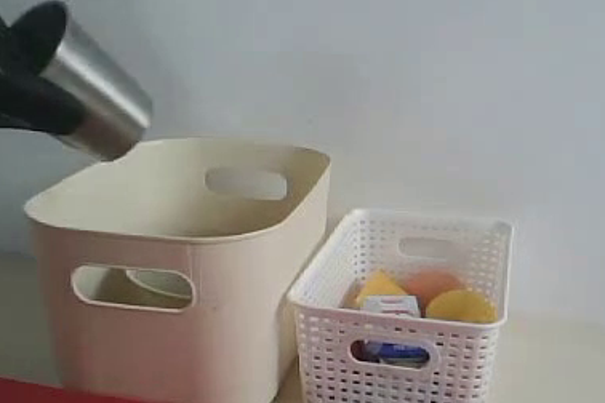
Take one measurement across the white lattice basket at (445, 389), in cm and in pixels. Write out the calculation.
Actual size ≈ 13.3 cm
Opposite edges: (296, 311), (499, 330)
Size in the image = sqrt((499 - 296)^2 + (330 - 311)^2) = 204 px
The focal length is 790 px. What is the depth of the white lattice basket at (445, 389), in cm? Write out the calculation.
Depth = focal length * actual size / size in the image = 790 * 13.3 / 204 = 51.5 cm
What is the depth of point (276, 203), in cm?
71.7
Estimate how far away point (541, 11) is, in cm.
61.1
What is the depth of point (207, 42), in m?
0.69
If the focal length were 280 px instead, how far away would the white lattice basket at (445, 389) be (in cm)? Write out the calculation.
Depth = focal length * actual size / size in the image = 280 * 13.3 / 204 = 18.3 cm
